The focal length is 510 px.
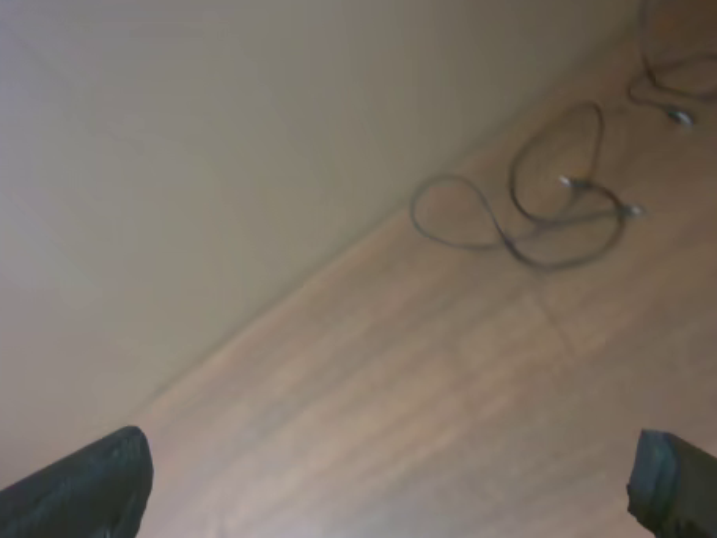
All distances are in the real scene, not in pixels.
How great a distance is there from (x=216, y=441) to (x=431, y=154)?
500mm

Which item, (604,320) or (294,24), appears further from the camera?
(294,24)

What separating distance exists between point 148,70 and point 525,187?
1.539 ft

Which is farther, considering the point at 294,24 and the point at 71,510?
the point at 294,24

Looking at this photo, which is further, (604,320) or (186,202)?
(186,202)

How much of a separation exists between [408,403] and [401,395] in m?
0.015

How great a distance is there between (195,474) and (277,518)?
190 millimetres

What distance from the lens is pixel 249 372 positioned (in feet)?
2.483

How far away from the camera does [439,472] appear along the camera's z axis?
45.8cm

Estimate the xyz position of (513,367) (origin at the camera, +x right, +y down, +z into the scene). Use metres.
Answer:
(0.148, 0.093, 0.474)

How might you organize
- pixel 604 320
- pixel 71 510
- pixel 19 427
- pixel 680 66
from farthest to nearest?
pixel 19 427 → pixel 680 66 → pixel 604 320 → pixel 71 510

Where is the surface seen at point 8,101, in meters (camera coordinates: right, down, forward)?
(-0.394, -0.190, 0.605)

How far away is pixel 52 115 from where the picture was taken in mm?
622

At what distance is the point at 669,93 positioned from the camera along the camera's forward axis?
21.79 inches

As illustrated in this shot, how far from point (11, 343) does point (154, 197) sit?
326 mm

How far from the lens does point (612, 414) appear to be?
0.389 meters

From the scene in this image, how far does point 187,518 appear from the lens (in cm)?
64.6

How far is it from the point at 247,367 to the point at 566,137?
544mm

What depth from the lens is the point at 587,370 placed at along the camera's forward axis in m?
0.424

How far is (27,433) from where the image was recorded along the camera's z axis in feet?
2.920

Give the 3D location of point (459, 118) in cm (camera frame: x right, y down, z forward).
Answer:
(14.5, -21.3, 71.4)

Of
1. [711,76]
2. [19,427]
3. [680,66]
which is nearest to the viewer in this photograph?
[711,76]

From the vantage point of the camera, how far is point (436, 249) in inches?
25.72
